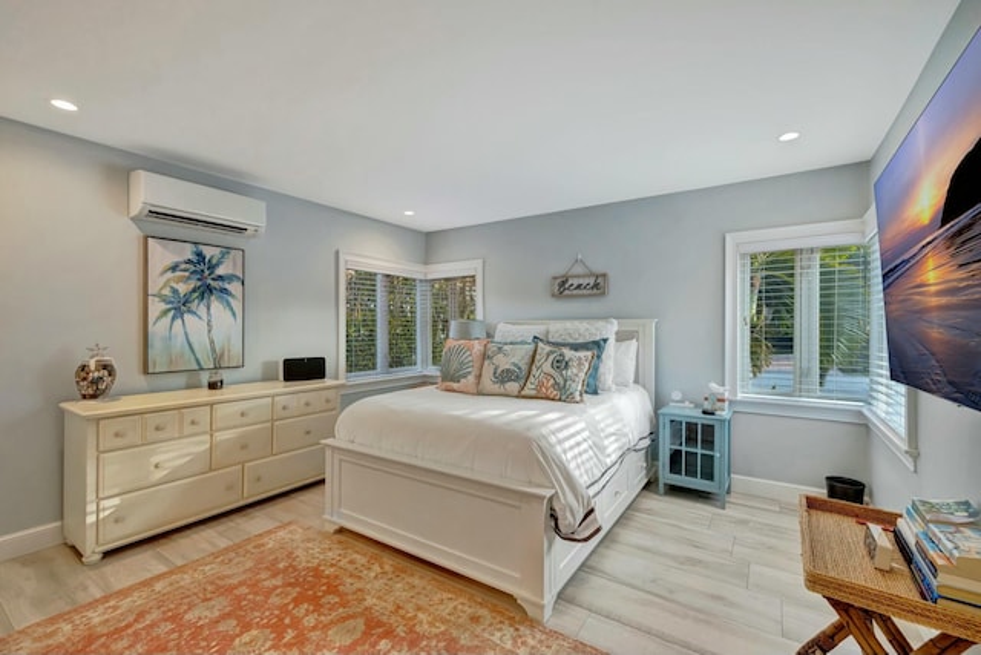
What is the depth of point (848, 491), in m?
2.865
